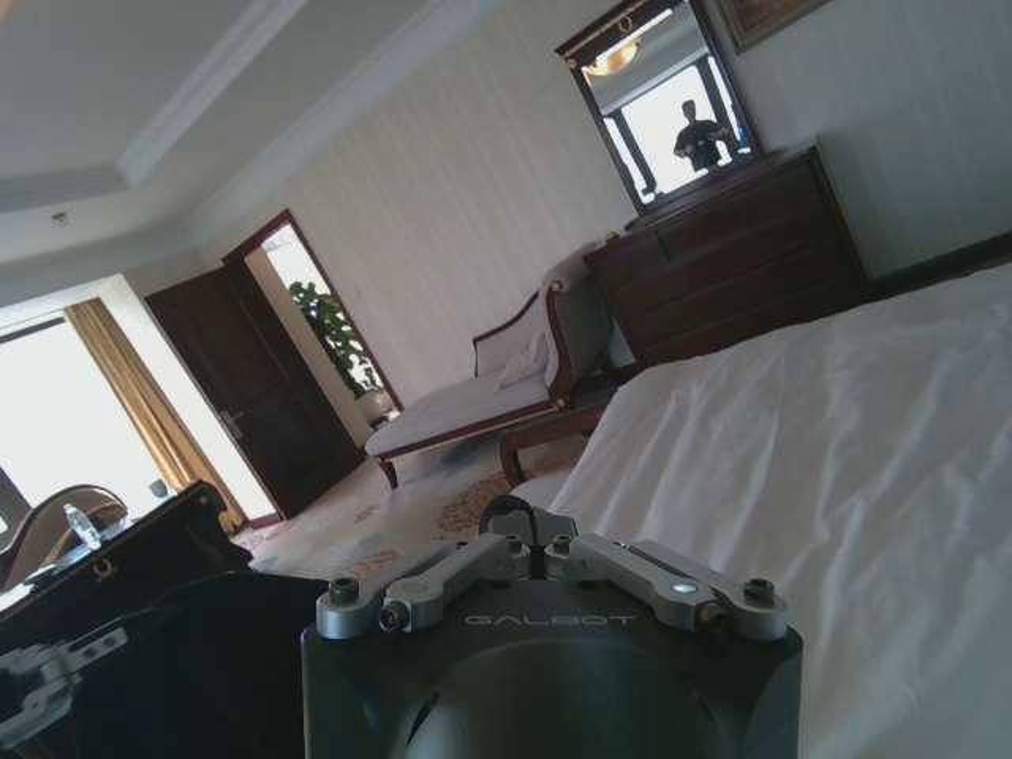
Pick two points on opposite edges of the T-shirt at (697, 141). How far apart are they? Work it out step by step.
Physical size ~ 22.9 cm
Edges: (695, 170), (700, 121)
Size in the image = sqrt((700 - 695)**2 + (170 - 121)**2) = 49 px
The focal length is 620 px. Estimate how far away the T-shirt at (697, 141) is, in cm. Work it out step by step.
Depth = focal length * physical size / size in the image = 620 * 22.9 / 49 = 289.8 cm
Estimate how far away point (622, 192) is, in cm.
333.1
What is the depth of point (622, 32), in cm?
297.0
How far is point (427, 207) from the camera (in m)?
3.883
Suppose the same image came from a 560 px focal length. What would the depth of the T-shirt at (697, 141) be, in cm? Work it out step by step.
Depth = focal length * physical size / size in the image = 560 * 22.9 / 49 = 261.7 cm
